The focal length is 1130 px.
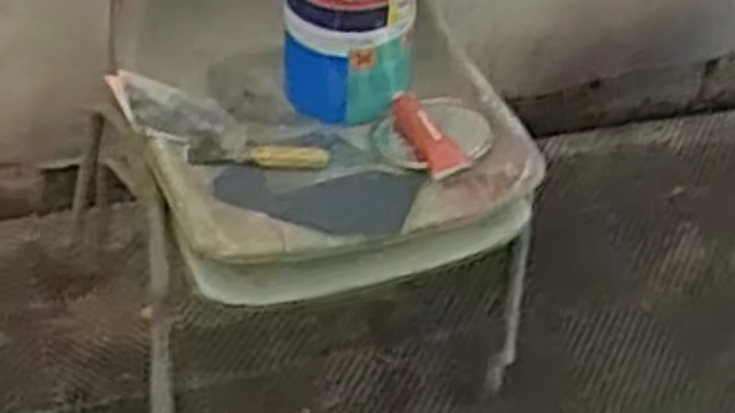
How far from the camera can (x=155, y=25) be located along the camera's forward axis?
1.451m

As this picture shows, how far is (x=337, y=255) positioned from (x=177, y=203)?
0.191 meters

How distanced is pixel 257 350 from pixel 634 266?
0.684m

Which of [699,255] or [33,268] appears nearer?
[33,268]

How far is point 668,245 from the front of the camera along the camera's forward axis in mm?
2038

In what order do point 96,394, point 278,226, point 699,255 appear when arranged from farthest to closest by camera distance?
point 699,255
point 96,394
point 278,226

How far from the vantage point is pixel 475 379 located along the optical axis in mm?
1790

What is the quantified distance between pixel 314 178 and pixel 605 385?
72.5cm

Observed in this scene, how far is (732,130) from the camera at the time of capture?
228.3cm

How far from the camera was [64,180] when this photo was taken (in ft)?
6.451

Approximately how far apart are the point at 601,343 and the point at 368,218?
2.366ft

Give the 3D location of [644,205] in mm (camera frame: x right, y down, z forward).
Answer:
(500, -2, 2074)

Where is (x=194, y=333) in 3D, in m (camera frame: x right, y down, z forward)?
(-0.270, 0.198, 1.756)

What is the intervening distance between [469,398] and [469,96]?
20.56 inches

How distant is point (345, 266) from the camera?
1292 millimetres

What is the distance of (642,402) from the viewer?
5.964ft

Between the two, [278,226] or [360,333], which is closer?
[278,226]

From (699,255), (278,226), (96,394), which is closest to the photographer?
(278,226)

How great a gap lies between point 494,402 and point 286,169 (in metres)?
0.612

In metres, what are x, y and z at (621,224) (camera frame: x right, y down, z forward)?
(0.451, 0.032, 2.041)

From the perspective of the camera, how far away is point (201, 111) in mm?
1393

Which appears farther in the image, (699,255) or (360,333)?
(699,255)

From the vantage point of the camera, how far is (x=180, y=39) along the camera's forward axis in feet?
4.843
